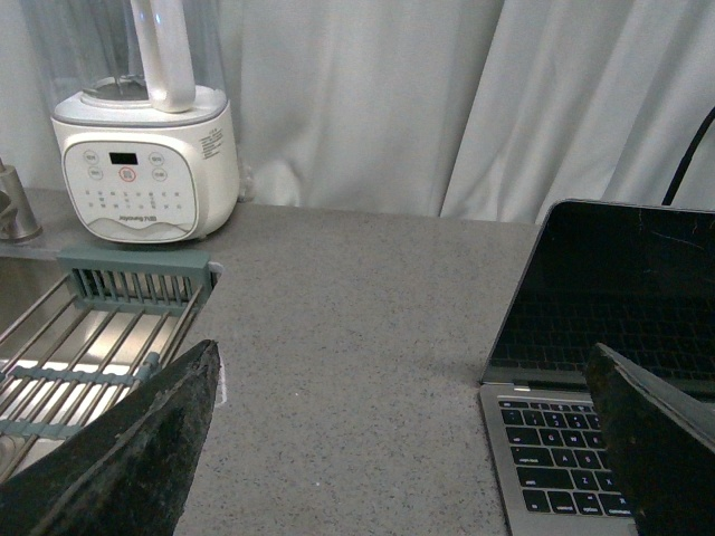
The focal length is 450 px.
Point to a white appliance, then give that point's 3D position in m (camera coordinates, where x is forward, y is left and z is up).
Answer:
(144, 168), at (0.518, 0.248, 0.125)

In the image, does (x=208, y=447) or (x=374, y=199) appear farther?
(x=374, y=199)

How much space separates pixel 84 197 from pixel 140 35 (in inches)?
7.81

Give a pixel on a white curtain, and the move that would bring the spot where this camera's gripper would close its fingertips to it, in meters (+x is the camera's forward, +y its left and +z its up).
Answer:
[359,101], offset (0.523, 0.007, 0.263)

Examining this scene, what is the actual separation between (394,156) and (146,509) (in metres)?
0.64

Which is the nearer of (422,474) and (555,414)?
(422,474)

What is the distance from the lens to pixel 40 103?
0.65m

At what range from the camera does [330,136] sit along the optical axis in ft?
2.19

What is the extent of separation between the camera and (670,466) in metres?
0.07

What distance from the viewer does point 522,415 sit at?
0.39 metres

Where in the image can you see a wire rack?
(101, 323)

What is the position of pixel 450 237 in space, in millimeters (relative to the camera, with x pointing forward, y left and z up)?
(680, -143, 57)

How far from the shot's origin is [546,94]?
63.3cm

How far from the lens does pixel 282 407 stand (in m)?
0.39

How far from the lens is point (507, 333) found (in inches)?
14.41

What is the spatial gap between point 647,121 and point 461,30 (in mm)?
302

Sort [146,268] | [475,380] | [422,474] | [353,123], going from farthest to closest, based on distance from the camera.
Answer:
[353,123]
[146,268]
[475,380]
[422,474]

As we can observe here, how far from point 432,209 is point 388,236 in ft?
0.36

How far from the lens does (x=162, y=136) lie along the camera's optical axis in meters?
0.51

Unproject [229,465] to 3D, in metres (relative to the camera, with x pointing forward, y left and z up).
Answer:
(0.343, 0.099, -0.147)
